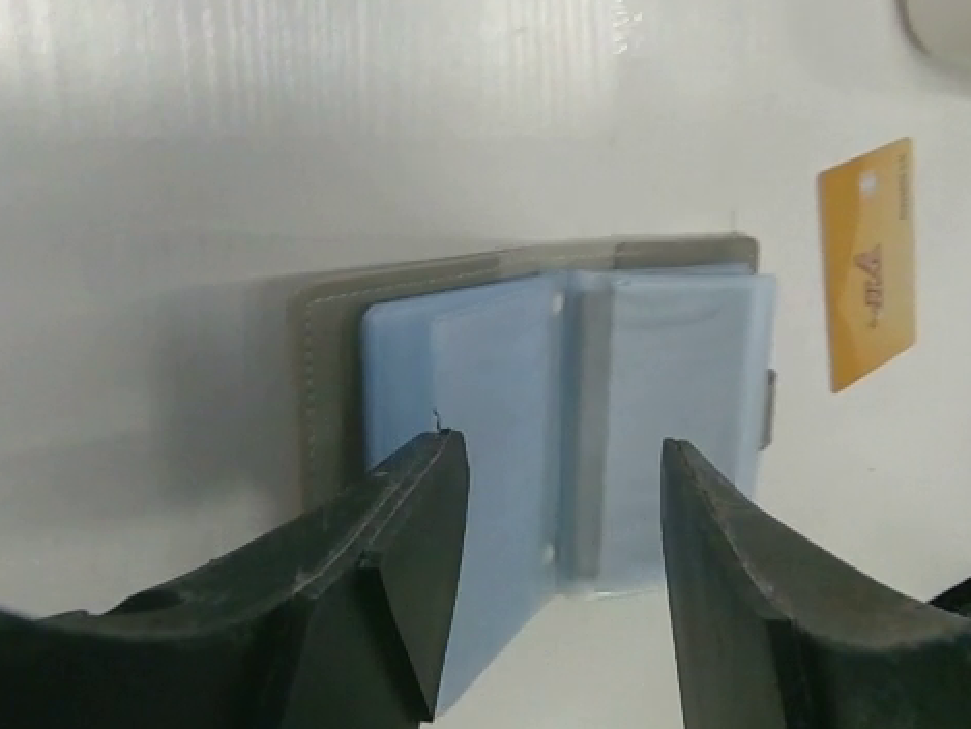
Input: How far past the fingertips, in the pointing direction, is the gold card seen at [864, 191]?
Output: Estimated 14.8 centimetres.
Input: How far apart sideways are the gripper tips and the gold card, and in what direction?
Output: For the gold card: 10.2 centimetres right.
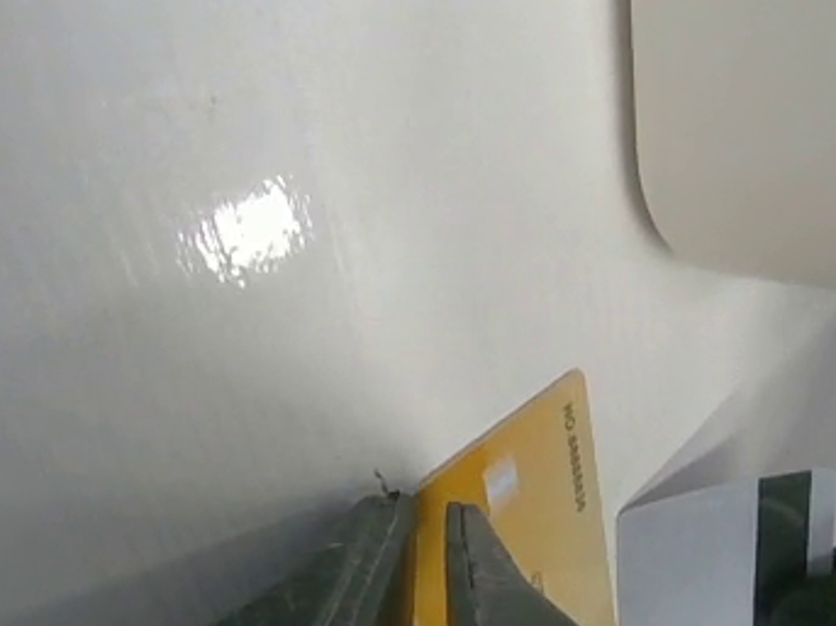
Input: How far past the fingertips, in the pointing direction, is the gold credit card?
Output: Estimated 2.2 centimetres.
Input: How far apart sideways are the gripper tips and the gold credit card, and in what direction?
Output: For the gold credit card: 1.9 centimetres right.
